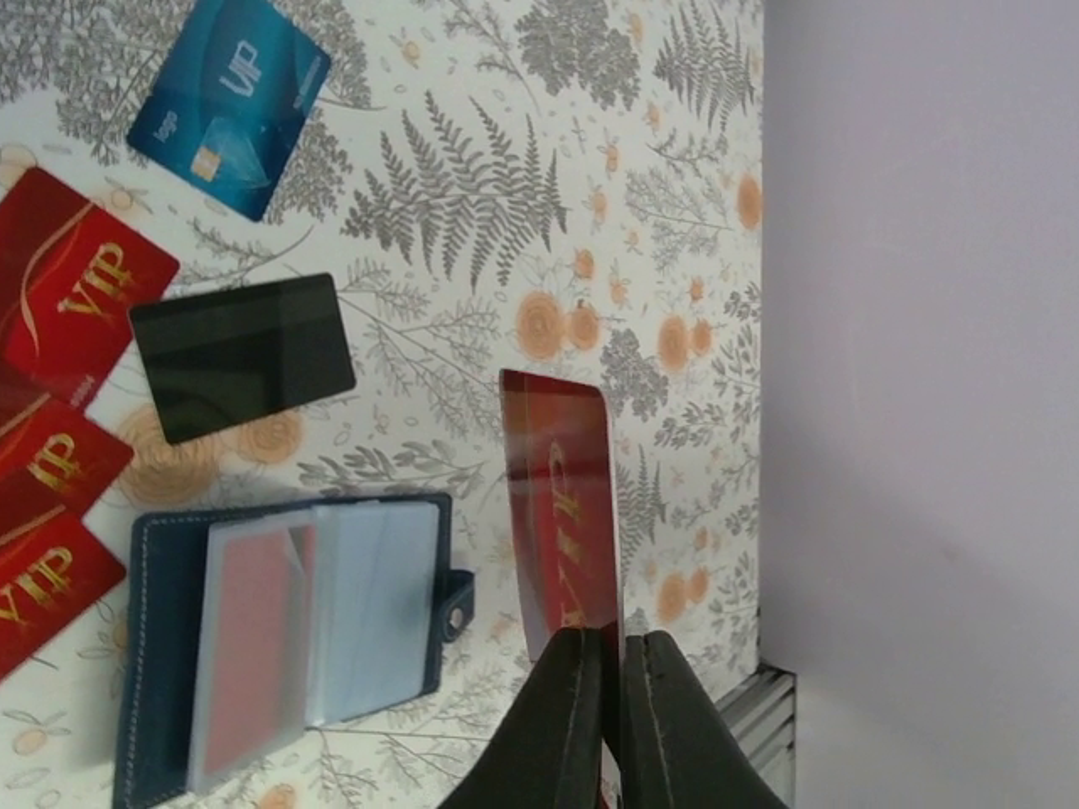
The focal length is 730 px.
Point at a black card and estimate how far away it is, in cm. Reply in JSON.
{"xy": [243, 349], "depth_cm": 29.4}
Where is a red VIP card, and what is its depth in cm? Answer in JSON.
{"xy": [34, 294], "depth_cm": 23.9}
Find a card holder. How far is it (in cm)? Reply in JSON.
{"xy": [169, 538], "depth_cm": 25.5}
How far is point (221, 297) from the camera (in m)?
0.287
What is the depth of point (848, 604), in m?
0.706
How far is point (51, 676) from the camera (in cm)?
24.7
